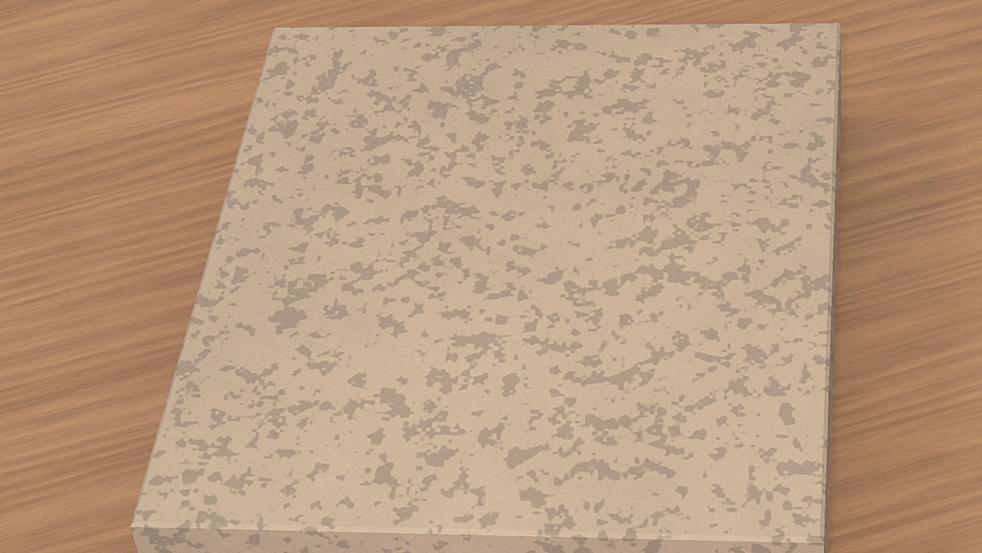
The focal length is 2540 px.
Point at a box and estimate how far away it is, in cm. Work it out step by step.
Position in the image: (516, 298)
Edges: (199, 288), (835, 288)
Apparent span = 835 - 199 = 636 px
Real span ≈ 14.2 cm
Depth = focal length · real span / apparent span = 2540 · 14.2 / 636 = 56.7 cm
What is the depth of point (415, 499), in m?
0.52
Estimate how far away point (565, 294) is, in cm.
55.7
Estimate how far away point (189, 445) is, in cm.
53.5
